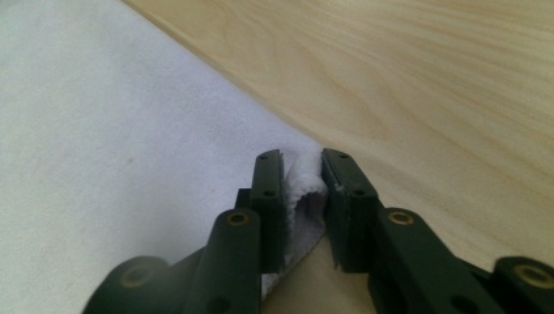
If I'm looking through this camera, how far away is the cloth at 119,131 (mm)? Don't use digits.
One hundred sixty-three millimetres.

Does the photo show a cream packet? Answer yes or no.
No.

